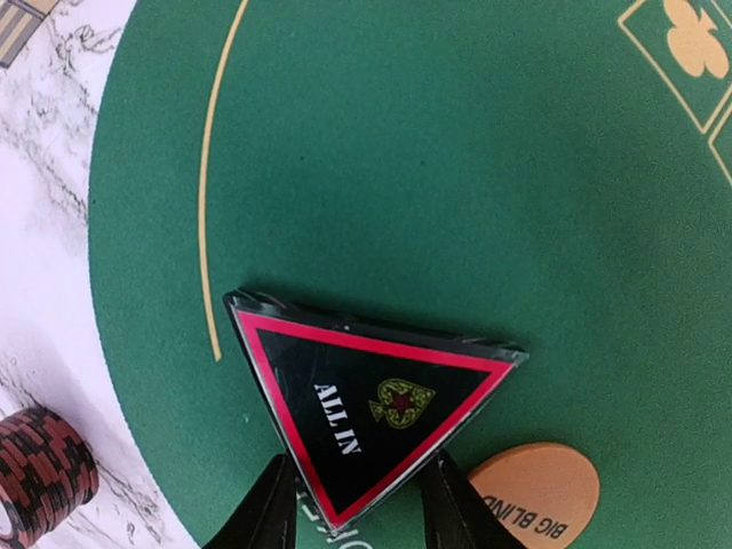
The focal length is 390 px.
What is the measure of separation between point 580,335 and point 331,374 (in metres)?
0.06

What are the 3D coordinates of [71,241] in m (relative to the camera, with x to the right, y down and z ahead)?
(-0.084, -0.009, 0.095)

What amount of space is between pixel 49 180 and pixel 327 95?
8.9 centimetres

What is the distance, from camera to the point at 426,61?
85 millimetres

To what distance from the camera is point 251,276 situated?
9.2 centimetres

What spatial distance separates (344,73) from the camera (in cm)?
8.6

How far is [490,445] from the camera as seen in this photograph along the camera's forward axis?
93 millimetres

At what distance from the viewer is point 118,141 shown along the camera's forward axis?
0.09 meters

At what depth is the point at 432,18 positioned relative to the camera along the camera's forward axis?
0.08 m

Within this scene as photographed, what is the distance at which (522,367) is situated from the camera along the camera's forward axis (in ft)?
0.30

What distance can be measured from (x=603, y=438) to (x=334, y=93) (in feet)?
0.39

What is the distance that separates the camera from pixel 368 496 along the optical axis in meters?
0.09

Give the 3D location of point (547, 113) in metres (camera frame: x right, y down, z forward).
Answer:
(0.047, -0.039, 0.084)

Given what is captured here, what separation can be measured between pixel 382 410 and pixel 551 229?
5.8 centimetres

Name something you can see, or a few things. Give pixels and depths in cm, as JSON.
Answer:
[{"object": "green mat", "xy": [458, 172], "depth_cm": 8.7}, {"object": "triangular marker", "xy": [372, 395], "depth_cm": 8.2}]
